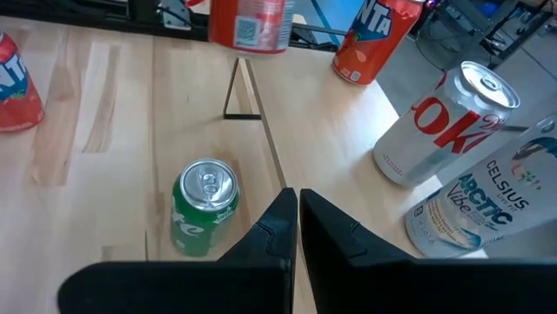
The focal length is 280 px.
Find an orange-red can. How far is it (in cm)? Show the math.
Position in the image: (385, 20)
Edges: (353, 22), (396, 46)
Span in the image = sqrt((396 - 353)^2 + (46 - 22)^2) = 49 px
True span ≈ 5.9 cm
Depth = focal length * true span / span in the image = 280 * 5.9 / 49 = 33.7 cm
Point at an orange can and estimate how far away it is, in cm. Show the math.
Position in the image: (250, 23)
Edges: (209, 27), (291, 27)
Span in the image = 291 - 209 = 82 px
True span ≈ 6.3 cm
Depth = focal length * true span / span in the image = 280 * 6.3 / 82 = 21.5 cm
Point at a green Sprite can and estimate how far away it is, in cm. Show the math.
Position in the image: (205, 190)
Edges: (172, 205), (235, 209)
Span in the image = sqrt((235 - 172)^2 + (209 - 205)^2) = 63 px
True span ≈ 5.7 cm
Depth = focal length * true span / span in the image = 280 * 5.7 / 63 = 25.3 cm
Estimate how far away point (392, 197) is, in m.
0.29
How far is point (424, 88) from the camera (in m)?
2.58
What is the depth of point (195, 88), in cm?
50.0
